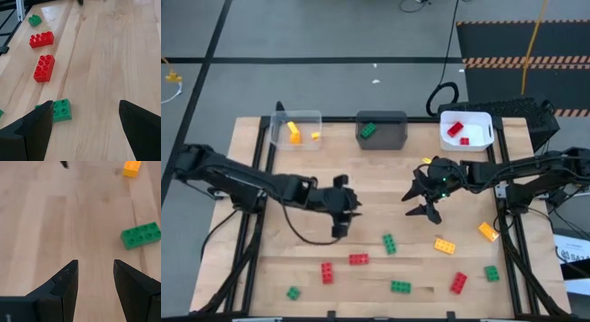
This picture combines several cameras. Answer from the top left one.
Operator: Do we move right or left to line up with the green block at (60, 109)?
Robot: left
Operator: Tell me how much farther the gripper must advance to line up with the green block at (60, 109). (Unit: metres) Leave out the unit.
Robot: 0.118
